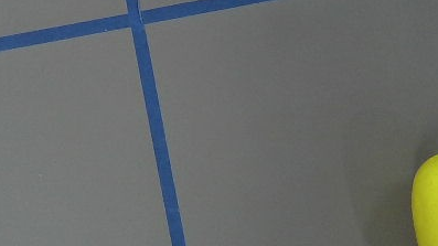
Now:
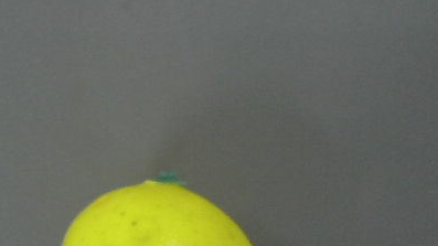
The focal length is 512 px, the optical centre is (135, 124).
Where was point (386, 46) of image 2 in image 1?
out of view
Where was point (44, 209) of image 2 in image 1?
[405, 168]
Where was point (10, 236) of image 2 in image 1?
[390, 185]
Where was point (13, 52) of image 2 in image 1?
[378, 93]
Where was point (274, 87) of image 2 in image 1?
out of view
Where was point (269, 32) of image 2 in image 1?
out of view
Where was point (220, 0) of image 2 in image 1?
out of view
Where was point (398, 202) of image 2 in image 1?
out of view
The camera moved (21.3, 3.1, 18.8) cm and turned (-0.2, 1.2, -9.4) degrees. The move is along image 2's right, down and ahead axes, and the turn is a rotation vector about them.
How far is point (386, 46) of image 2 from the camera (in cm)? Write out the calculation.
Same point in image 1: out of view, so can't triangulate
Depth by eye: about 18.9 cm
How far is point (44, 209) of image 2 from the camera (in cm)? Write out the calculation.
Same point in image 1: (405, 168)
Lens distortion: small
Without the rotation = (405, 168) rotated by (0.2, -1.2, 9.4) degrees = (381, 208)
Shift in x = 381 - 44 = 337 px
Pixels from centre = 381 - 135 = 246 px
Depth = (focal length * move right - pixels from centre * move ahead) / shift = (512 * 21.3 - 246 * 18.8) / 337 = (10905.6 - 4624.8) / 337 = 6280.8 / 337 = 18.6 cm
